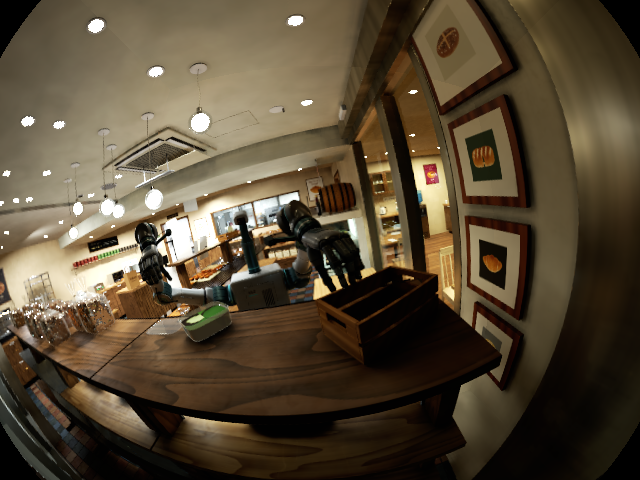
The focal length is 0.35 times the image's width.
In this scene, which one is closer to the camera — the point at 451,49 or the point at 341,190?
the point at 451,49

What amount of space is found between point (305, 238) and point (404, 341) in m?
0.277

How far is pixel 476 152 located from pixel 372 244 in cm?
195.2

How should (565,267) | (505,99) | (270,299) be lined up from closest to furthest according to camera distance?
(565,267), (505,99), (270,299)

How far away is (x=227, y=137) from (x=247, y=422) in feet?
7.091

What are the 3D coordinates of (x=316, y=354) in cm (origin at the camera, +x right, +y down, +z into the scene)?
(-0.6, 20.0, 35.2)

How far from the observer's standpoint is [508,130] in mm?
324

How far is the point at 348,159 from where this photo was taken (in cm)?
272.5

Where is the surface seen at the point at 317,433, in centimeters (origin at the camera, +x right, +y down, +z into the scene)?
(-0.6, 49.0, 41.2)

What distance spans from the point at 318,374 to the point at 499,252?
536mm

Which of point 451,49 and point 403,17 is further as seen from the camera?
point 403,17

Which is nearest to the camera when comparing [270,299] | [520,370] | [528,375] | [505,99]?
[505,99]

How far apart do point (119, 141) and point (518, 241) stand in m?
2.150

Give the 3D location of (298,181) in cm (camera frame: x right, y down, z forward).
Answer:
(-57.5, -156.5, 577.9)

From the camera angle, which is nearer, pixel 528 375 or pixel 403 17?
pixel 528 375

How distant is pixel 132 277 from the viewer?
9.862 ft

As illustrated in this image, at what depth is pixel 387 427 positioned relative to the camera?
0.388 metres

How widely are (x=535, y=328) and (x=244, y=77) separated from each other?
5.310ft

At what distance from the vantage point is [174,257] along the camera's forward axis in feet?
23.724

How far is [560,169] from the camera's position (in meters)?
0.225

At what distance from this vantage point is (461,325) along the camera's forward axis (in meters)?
0.318

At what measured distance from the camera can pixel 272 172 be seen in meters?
3.016

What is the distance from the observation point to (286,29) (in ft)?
2.141
